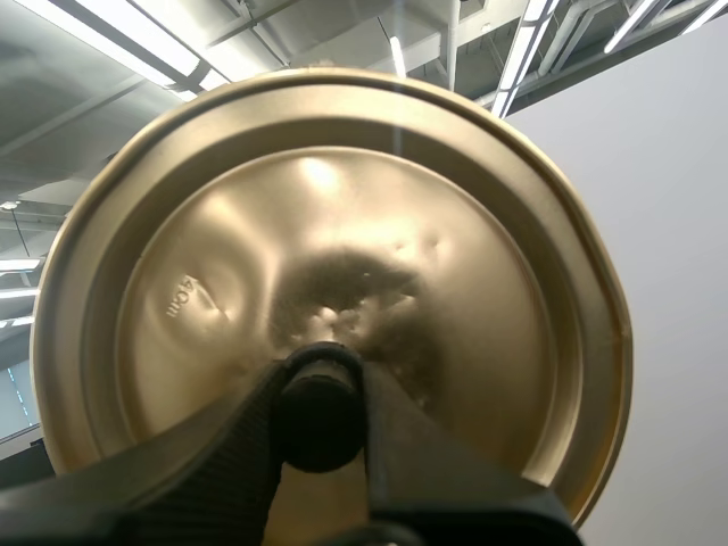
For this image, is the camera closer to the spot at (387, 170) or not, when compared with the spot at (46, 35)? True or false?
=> True
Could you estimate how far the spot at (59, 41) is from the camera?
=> From where the picture was taken, the spot at (59, 41) is about 7.9ft away.
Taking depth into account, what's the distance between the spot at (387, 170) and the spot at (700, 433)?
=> The actual distance between the spot at (387, 170) and the spot at (700, 433) is close to 1.6ft.
